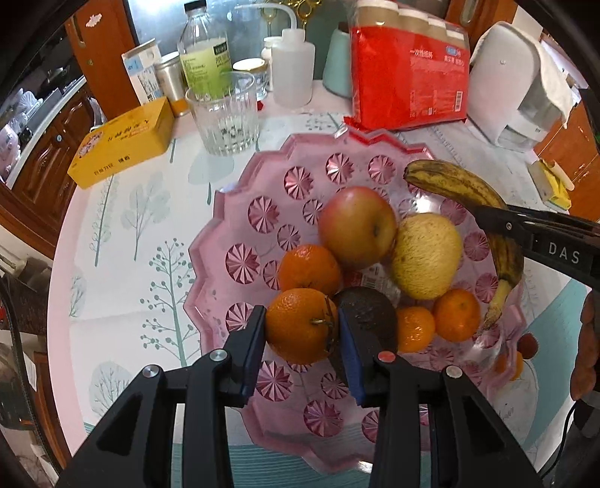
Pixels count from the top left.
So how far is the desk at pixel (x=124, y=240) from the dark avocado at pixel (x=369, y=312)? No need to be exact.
approx. 27 centimetres
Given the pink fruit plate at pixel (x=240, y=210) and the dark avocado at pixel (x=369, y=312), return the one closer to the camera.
the dark avocado
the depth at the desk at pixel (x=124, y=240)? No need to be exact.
approx. 21 centimetres
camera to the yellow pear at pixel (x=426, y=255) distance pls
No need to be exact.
approx. 15 centimetres
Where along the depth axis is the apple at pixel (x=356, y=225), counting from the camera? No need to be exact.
approx. 16 centimetres
